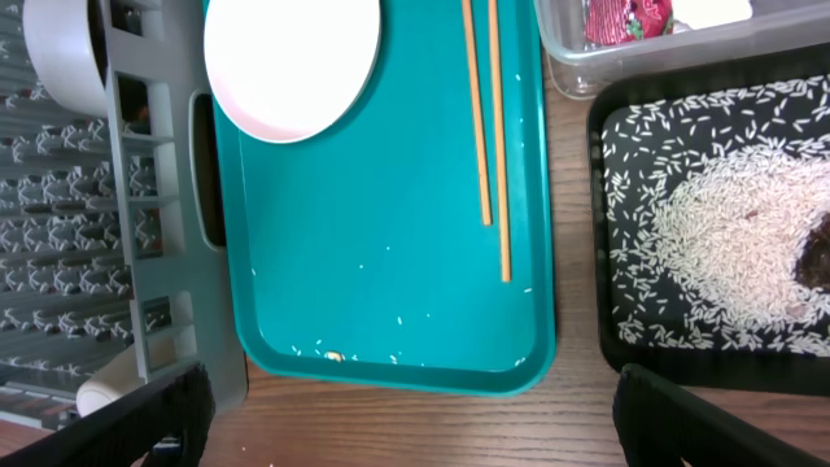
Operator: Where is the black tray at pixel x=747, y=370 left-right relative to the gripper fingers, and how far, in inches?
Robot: It comes to 8.4 inches to the right.
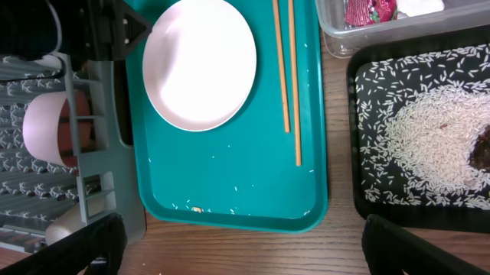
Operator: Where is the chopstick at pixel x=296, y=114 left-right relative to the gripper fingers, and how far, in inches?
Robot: It comes to 2.6 inches to the right.
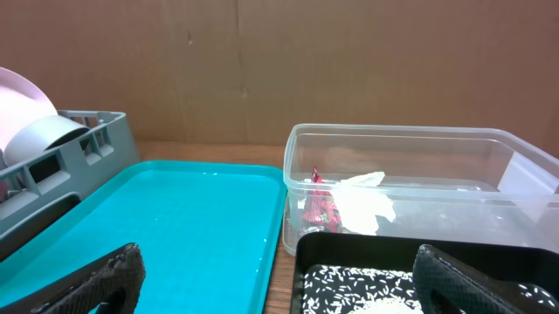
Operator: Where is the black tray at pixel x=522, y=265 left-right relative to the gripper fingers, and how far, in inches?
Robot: It comes to 9.9 inches to the right.
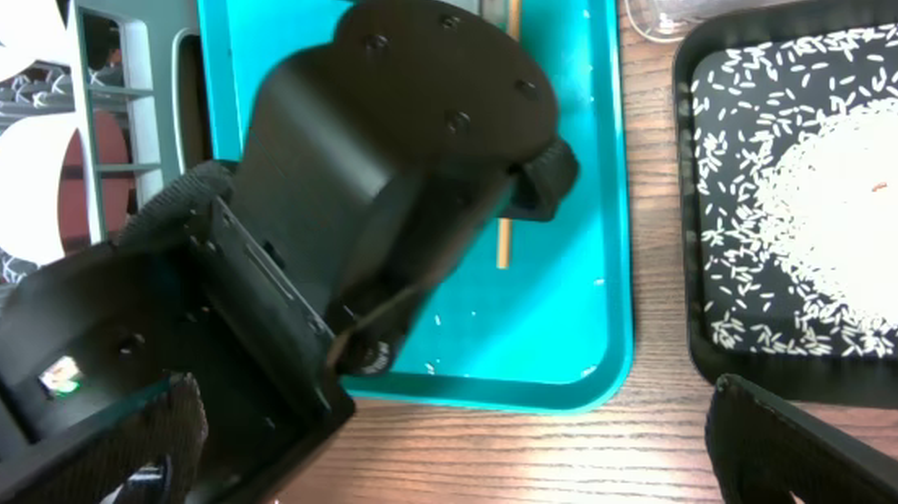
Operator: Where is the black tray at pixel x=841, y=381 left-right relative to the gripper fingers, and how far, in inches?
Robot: It comes to 7.8 inches to the right.
